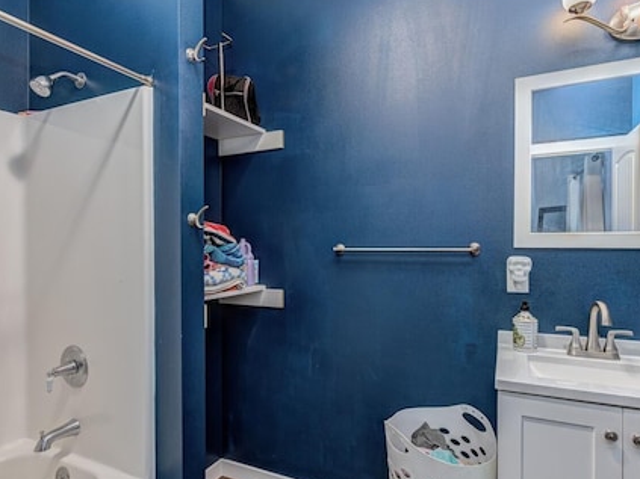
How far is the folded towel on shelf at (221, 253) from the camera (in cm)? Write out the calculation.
Opposite edges: (206, 256), (243, 255)
Real size ≈ 17.2 cm
Size in pixels = sqrt((243 - 206)^2 + (256 - 255)^2) = 37 px
Focal length ≈ 400 px
Depth = focal length * real size / size in pixels = 400 * 17.2 / 37 = 185.9 cm
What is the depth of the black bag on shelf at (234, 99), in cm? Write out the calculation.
Opposite edges: (205, 89), (259, 112)
Real size ≈ 28.0 cm
Size in pixels = sqrt((259 - 205)^2 + (112 - 89)^2) = 59 px
Depth = focal length * real size / size in pixels = 400 * 28.0 / 59 = 189.8 cm
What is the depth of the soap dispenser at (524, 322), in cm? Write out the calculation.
Opposite edges: (525, 300), (526, 349)
Real size ≈ 18.3 cm
Size in pixels = sqrt((526 - 525)^2 + (349 - 300)^2) = 49 px
Depth = focal length * real size / size in pixels = 400 * 18.3 / 49 = 149.4 cm
